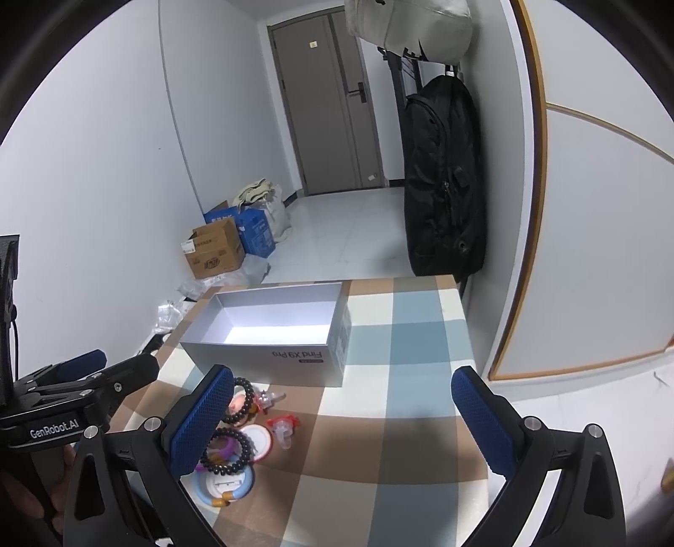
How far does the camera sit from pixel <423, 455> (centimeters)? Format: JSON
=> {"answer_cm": 17.3}
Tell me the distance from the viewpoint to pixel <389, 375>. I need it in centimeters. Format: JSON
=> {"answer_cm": 25.1}
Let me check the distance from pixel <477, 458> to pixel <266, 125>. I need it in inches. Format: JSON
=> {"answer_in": 100.4}
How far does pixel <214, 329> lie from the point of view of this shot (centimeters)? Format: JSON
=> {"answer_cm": 31.7}
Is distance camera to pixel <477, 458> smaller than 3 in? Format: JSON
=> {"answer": false}
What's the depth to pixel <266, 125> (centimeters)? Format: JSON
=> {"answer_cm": 192.8}
